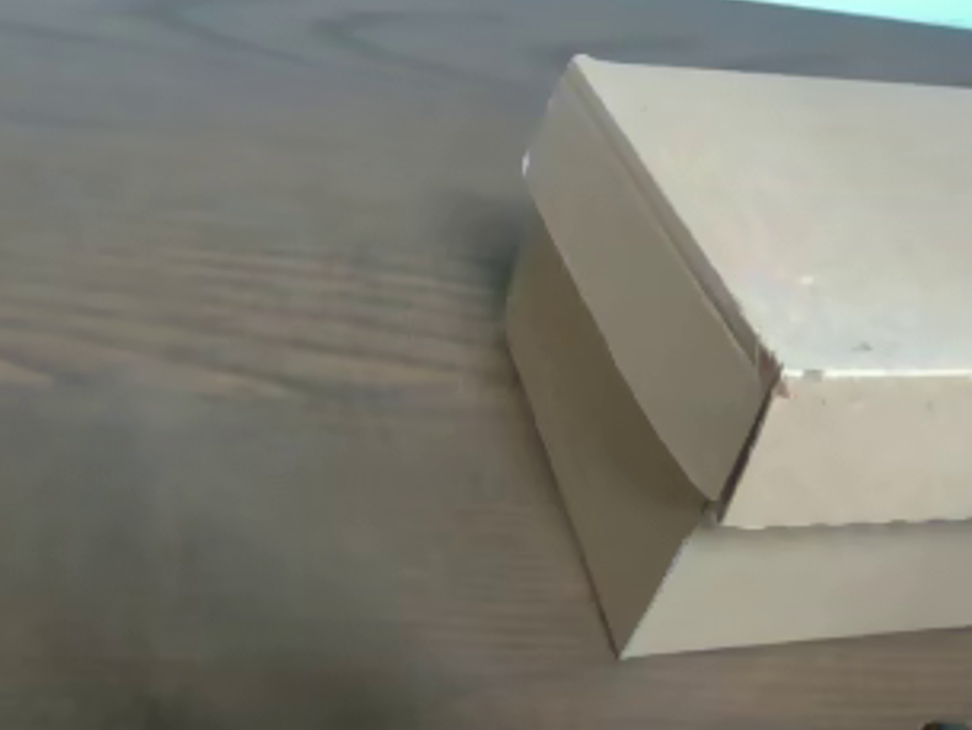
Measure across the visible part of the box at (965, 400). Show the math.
Actual size ≈ 15.6 cm
Edge pixels: (965, 90), (965, 623)
Apparent size = 623 − 90 = 533 px
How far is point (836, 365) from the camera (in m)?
0.20
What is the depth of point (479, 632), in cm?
27.1
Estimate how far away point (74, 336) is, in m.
0.33
